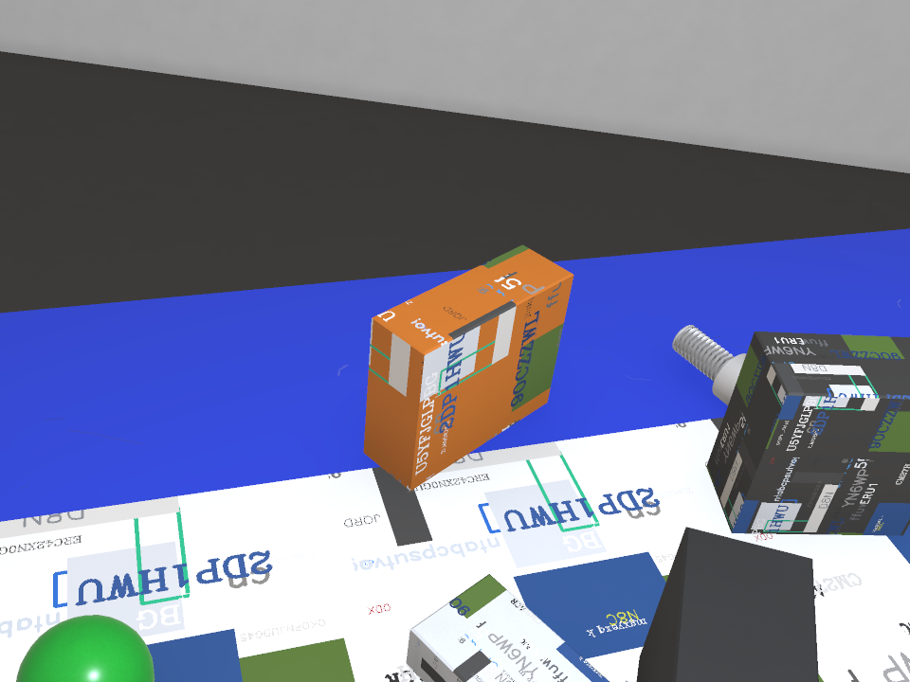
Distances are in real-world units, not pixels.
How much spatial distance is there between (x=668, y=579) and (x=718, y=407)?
0.542ft

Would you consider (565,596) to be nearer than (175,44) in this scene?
Yes

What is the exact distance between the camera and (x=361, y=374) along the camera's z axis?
46.3 centimetres

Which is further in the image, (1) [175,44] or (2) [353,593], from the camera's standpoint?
(1) [175,44]

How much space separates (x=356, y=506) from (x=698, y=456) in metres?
0.155

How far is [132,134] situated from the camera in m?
2.414

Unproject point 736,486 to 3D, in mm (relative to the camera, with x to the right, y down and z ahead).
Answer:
(114, 59, 401)

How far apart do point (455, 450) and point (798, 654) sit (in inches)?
6.88

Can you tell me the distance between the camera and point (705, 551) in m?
0.302

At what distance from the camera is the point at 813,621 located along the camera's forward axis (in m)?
0.285

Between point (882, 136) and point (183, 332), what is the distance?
256.0cm

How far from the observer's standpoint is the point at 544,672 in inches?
12.60

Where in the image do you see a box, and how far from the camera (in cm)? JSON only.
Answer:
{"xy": [463, 363], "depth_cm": 38.4}

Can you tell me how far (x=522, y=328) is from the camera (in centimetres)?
40.5

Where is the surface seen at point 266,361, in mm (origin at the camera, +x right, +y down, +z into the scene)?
(-89, 10, 464)

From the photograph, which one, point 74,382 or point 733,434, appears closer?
point 733,434

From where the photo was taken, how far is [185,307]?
1.611 feet

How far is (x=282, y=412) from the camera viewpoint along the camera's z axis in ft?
1.435
